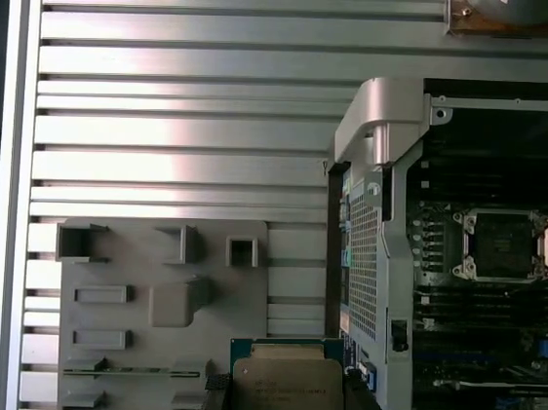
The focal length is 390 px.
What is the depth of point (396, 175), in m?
0.26
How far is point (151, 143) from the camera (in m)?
0.42
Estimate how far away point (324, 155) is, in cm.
42.3
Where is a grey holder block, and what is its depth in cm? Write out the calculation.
Location: (173, 302)
Edges: (178, 283), (178, 326)
Size in the image = 326 - 283 = 43 px
Actual size ≈ 3.0 cm
Depth = focal length * actual size / size in the image = 390 * 3.0 / 43 = 27.2 cm
